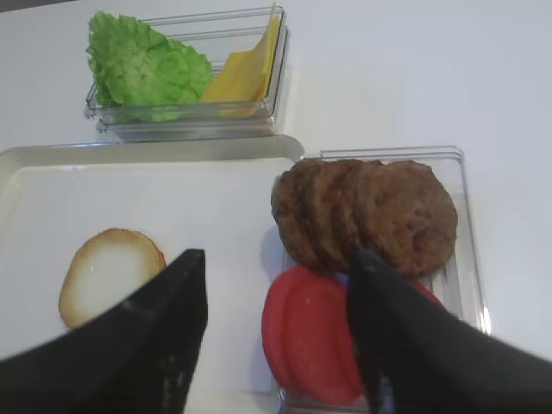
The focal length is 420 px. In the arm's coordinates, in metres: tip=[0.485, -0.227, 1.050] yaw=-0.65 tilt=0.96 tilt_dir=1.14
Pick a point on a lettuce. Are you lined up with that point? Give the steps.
Lettuce: pixel (142, 70)
Where the gripper would land if lowered vertically: (368, 384)
Gap right in the picture ≈ -0.200 m
Gap up in the picture ≈ 0.313 m
Picture right, in the arm's axes = (cos(yaw), sin(yaw)) = (cos(-0.65), sin(-0.65)) = (0.796, -0.605)
Picture up, in the arm's axes = (-sin(yaw), cos(yaw)) = (0.605, 0.796)
Move = gap right × picture right + gap up × picture up = -0.200 × (0.796, -0.605) + 0.313 × (0.605, 0.796) = (0.030, 0.370) m
New position = tip + move = (0.485, -0.227) + (0.030, 0.370) = (0.515, 0.143) m
Distance to move = √(0.030² + 0.370²) = 0.371 m
Lined up (within 0.02 m)? 0.371 ≥ 0.02, so no
